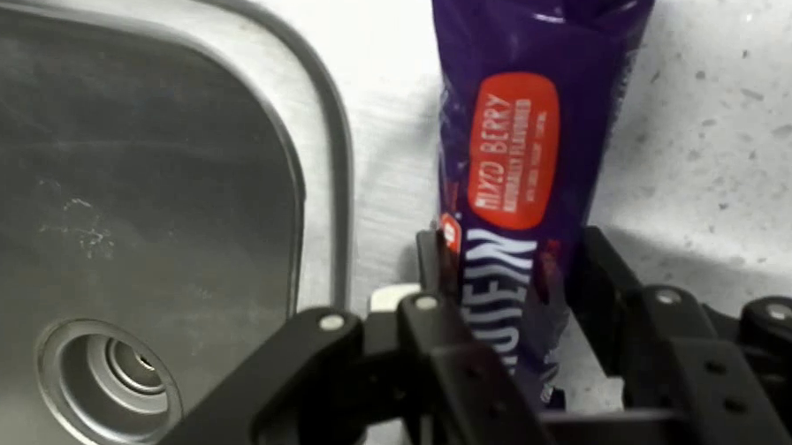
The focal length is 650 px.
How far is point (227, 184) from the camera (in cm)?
35.0
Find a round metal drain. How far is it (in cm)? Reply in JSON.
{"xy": [109, 389], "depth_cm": 47.4}
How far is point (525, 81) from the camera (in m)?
0.130
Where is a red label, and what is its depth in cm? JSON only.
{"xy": [514, 144], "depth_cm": 13.8}
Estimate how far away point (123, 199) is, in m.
0.373
